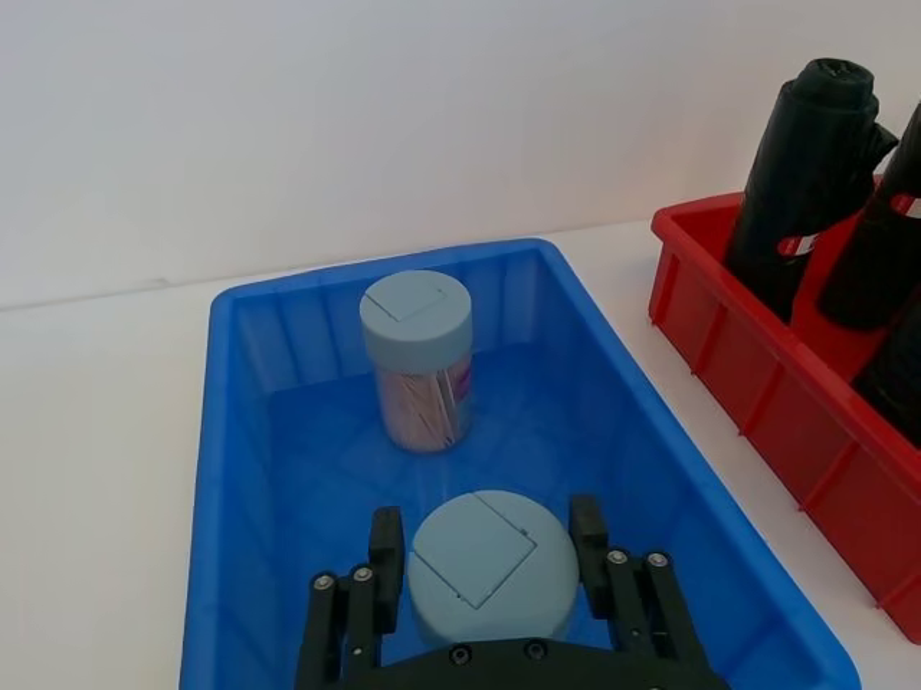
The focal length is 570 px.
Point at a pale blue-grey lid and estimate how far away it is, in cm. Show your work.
Position in the image: (418, 322)
Opposite edges: (361, 322), (471, 322)
Apparent size = 471 - 361 = 110 px
True size ≈ 4.4 cm
Depth = focal length · true size / apparent size = 570 · 4.4 / 110 = 22.8 cm
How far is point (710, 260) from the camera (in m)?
0.289
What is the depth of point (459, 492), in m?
0.267
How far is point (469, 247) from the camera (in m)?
0.299
